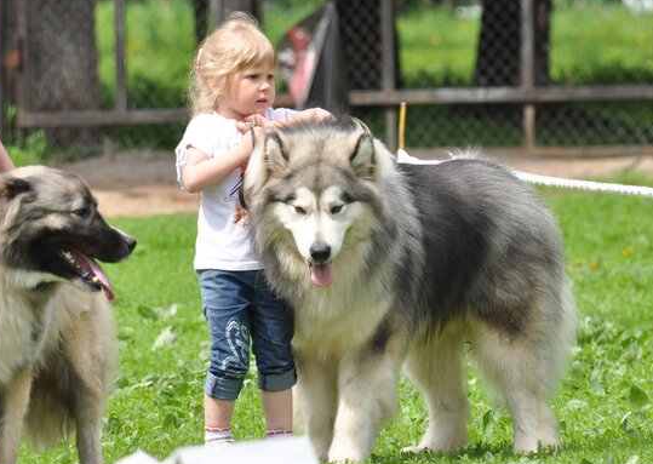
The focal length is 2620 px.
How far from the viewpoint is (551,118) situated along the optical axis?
3264 cm

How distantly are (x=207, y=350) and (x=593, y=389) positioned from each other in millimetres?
2712

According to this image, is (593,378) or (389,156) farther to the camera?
(593,378)

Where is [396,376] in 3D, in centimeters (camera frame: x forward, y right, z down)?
(1119, 30, 62)

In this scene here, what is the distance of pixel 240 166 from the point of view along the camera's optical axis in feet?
35.5

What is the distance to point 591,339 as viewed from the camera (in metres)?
16.0

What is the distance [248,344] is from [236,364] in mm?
134

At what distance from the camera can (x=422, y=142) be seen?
32.2 metres

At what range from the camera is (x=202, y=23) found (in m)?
31.9

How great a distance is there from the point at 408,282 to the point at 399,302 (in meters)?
0.12

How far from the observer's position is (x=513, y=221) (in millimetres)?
11822

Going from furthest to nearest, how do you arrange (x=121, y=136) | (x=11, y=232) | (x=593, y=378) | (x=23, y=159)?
(x=121, y=136) → (x=23, y=159) → (x=593, y=378) → (x=11, y=232)

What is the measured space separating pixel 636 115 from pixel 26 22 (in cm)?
872

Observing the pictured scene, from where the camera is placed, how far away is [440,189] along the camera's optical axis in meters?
11.8

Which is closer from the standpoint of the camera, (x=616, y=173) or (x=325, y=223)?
(x=325, y=223)

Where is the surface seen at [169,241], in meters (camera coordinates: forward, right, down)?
(22.27, -1.34, 0.08)

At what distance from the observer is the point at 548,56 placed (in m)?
33.8

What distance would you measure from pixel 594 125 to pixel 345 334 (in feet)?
72.2

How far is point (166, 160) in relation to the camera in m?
30.6

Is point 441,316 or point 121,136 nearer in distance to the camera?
point 441,316

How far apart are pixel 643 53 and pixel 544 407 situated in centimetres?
2546

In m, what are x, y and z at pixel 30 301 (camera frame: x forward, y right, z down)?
(9.73, -1.10, 0.26)

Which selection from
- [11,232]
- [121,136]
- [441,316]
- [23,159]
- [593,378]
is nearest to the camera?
[11,232]
